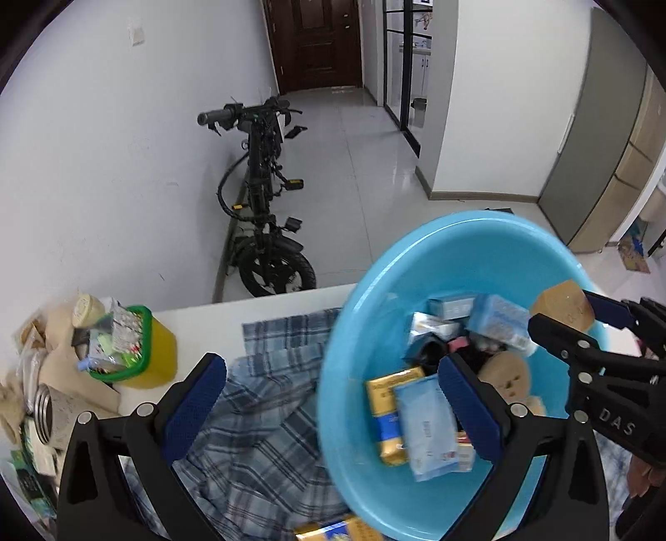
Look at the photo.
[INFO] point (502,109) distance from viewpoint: 911 mm
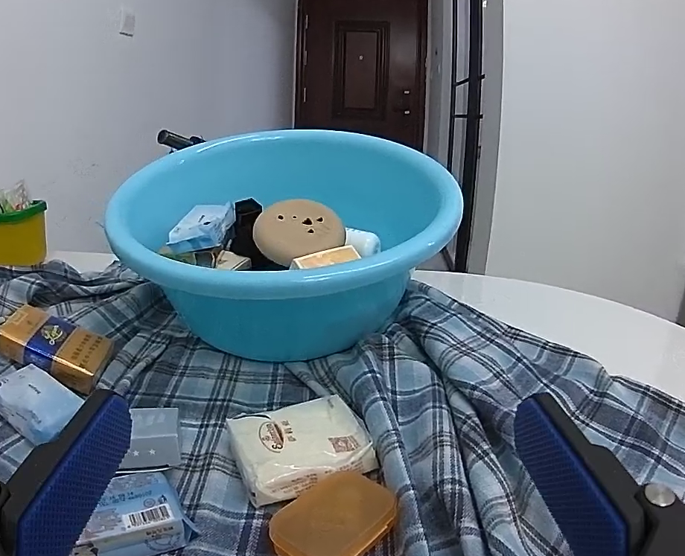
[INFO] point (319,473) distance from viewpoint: 231 mm
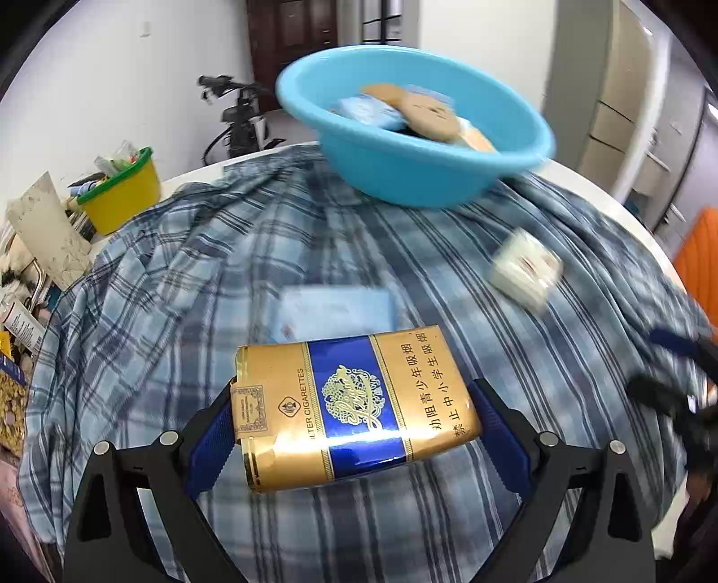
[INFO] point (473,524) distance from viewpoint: 113 mm
